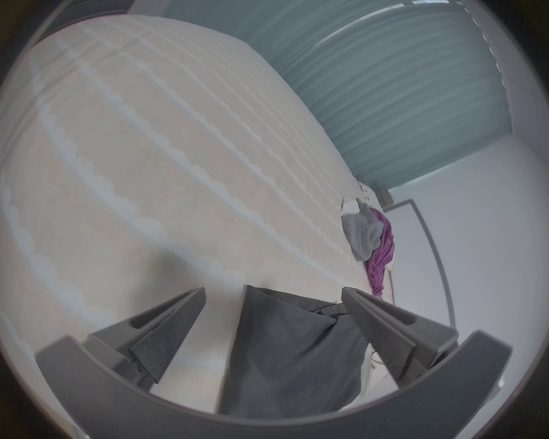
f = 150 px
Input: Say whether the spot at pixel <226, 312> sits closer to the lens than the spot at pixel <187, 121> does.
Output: Yes
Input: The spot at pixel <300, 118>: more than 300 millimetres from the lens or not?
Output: Yes
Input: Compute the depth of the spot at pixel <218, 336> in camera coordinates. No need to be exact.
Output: 103 millimetres
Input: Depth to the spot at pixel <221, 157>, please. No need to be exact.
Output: 176 millimetres
